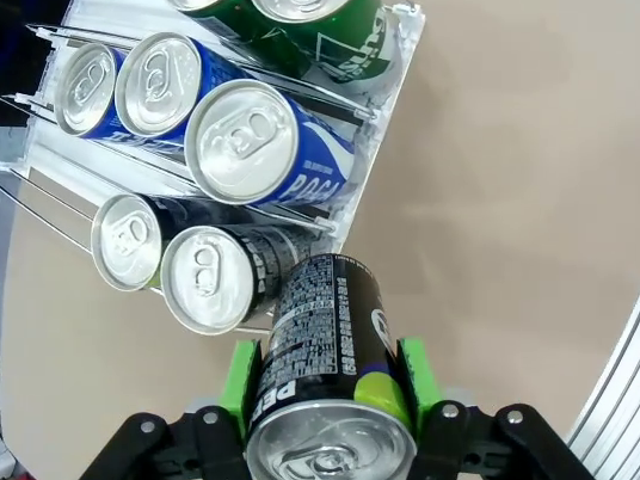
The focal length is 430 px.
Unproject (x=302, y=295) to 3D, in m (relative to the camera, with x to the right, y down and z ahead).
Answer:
(-0.006, 0.021, 0.159)

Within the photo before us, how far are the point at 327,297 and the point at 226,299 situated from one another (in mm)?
66

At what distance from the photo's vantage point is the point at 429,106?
0.930 feet

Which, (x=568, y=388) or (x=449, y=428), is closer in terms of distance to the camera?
(x=449, y=428)

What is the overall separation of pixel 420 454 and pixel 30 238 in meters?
0.478

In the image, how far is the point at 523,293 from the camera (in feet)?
0.906

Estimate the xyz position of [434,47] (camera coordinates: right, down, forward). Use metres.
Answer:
(0.081, -0.138, 0.278)

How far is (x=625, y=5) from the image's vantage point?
23.1 centimetres

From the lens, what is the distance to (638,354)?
36.3 cm

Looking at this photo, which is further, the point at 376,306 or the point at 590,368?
the point at 590,368

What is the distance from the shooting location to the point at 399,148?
0.292m

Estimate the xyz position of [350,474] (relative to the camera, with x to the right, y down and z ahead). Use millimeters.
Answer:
(8, 69, 112)

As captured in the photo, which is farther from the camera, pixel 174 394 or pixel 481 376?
pixel 174 394

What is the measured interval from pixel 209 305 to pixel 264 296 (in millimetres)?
27

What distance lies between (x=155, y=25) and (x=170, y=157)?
0.126 meters

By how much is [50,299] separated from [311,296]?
0.387 m

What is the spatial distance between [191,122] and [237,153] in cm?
2.6

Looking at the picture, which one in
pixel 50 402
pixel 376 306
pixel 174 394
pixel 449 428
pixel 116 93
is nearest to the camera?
pixel 449 428

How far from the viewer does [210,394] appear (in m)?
0.353

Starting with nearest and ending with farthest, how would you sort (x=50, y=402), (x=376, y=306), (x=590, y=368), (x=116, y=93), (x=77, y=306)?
(x=376, y=306)
(x=116, y=93)
(x=590, y=368)
(x=77, y=306)
(x=50, y=402)

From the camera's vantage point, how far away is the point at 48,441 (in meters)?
0.438

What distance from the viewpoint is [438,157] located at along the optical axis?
0.285 m

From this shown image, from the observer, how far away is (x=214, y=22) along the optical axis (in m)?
0.187
